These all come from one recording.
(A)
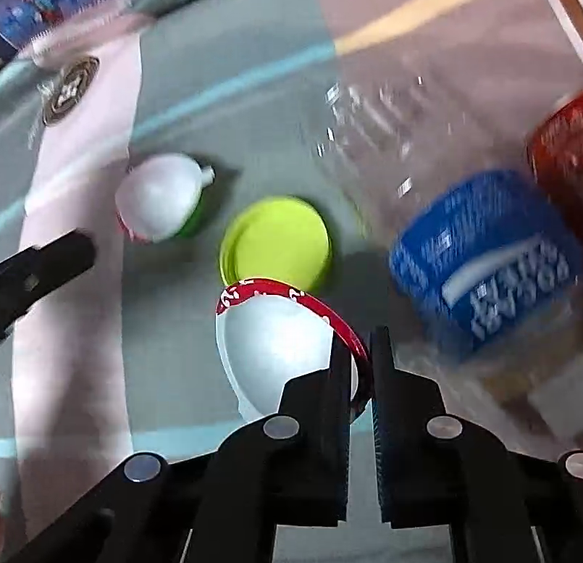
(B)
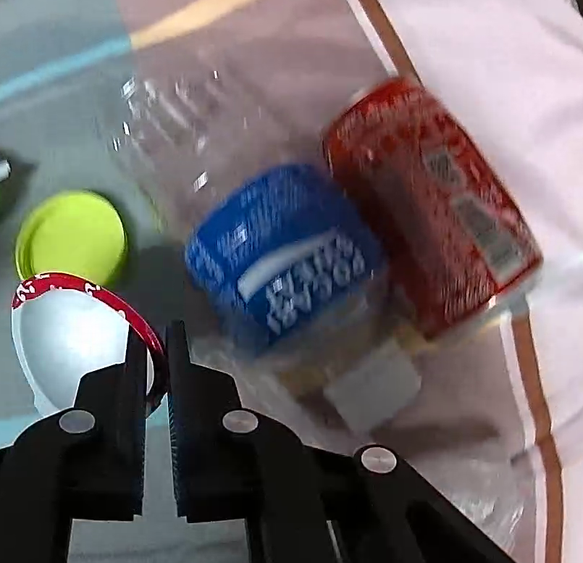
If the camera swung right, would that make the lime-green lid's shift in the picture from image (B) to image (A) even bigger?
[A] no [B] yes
[A]
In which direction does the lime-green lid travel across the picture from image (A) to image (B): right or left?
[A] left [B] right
[A]
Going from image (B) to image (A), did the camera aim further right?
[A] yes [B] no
[B]
